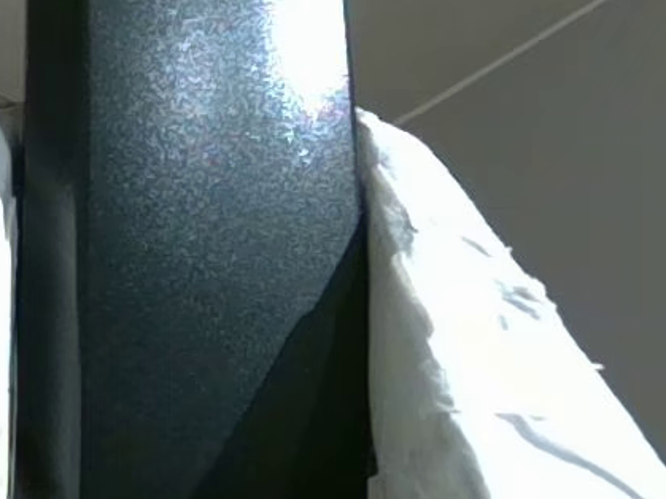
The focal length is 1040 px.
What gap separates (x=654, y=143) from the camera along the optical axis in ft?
3.401

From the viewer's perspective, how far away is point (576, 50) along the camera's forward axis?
3.531 feet

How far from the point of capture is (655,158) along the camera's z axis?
103.5 cm

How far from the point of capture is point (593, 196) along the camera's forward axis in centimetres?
105.0

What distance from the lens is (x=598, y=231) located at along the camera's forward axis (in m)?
1.041

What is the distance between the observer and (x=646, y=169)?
3.405 feet

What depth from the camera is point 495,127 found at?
1.093 metres

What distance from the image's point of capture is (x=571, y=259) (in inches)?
41.14
